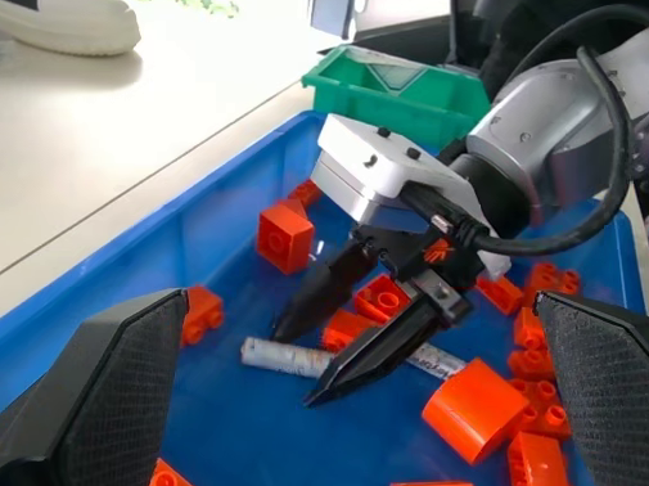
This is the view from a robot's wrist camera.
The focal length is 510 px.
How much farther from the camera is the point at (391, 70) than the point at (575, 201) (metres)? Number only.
0.248
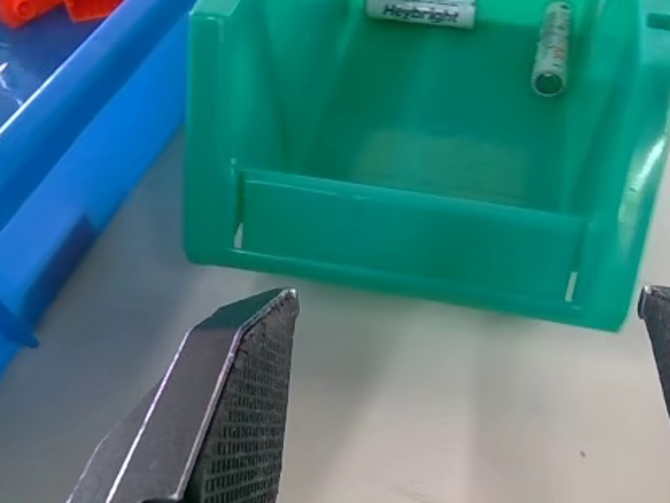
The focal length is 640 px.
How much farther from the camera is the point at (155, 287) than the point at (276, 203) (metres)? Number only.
0.028
